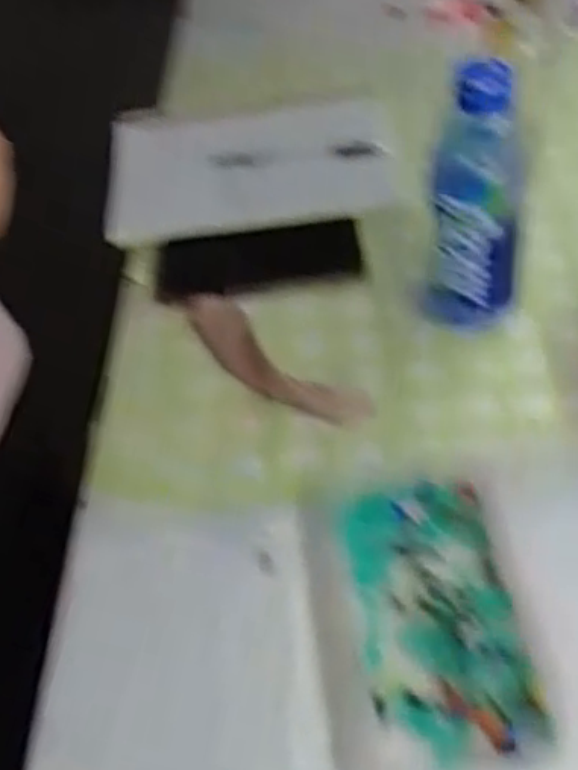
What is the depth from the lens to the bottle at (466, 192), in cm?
67.8
